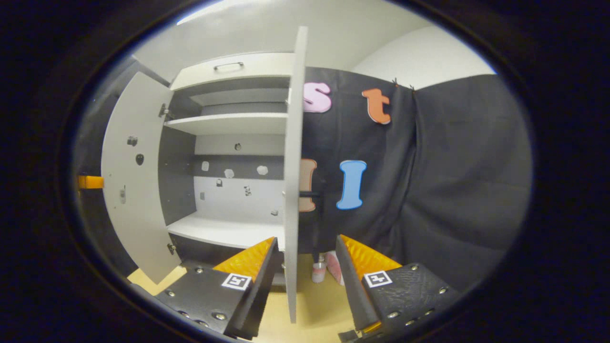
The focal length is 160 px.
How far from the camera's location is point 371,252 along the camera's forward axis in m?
0.10

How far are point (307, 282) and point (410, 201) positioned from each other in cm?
83.9

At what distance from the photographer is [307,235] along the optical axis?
80.2cm

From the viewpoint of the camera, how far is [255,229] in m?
0.55

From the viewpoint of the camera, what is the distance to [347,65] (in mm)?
1953

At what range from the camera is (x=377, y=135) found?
819 mm

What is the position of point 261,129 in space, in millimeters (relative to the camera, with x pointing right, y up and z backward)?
(-168, 198, -539)

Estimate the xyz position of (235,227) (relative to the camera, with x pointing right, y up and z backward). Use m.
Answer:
(-0.286, -0.240, -0.539)

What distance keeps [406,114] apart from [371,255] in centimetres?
113.2

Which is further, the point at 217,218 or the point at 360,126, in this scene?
the point at 360,126

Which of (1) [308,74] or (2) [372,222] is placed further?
(2) [372,222]

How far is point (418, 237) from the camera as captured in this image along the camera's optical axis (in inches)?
27.72

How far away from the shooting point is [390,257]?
88.7cm

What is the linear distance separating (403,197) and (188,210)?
125.9 cm

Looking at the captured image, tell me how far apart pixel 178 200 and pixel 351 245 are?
0.69 metres

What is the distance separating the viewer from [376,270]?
76mm

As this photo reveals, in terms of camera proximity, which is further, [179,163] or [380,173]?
[380,173]
